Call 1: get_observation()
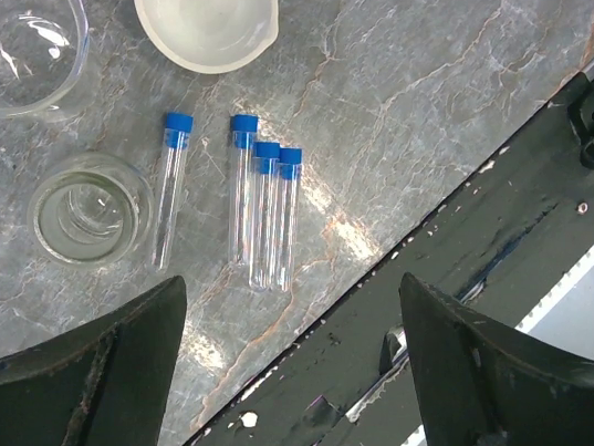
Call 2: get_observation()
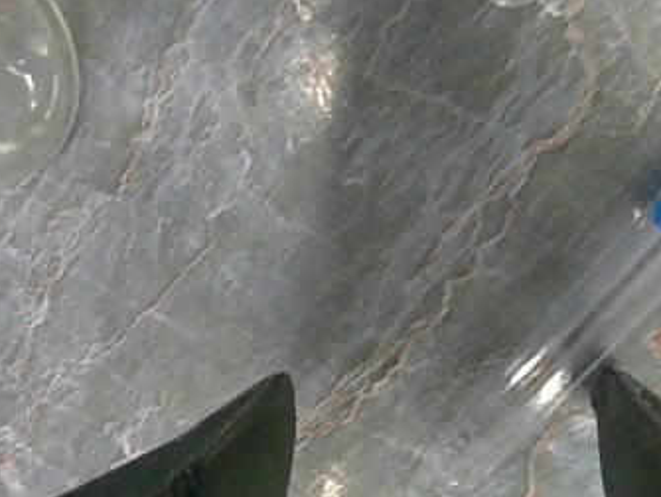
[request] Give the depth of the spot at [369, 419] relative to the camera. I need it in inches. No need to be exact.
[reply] 6
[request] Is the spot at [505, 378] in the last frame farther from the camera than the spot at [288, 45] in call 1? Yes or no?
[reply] No
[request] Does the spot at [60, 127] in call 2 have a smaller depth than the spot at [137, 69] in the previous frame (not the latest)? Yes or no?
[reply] Yes
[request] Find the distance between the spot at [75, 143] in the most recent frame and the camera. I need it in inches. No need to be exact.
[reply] 6
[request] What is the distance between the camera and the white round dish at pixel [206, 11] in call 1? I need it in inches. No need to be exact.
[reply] 8
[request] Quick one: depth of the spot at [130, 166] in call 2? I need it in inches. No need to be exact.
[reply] 6
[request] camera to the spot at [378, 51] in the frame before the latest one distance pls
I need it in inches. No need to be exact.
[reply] 10
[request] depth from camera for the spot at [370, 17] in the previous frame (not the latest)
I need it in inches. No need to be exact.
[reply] 10
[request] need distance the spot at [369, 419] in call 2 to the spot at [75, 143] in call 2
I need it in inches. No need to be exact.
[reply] 3
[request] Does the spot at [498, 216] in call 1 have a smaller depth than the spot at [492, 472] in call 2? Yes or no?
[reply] No
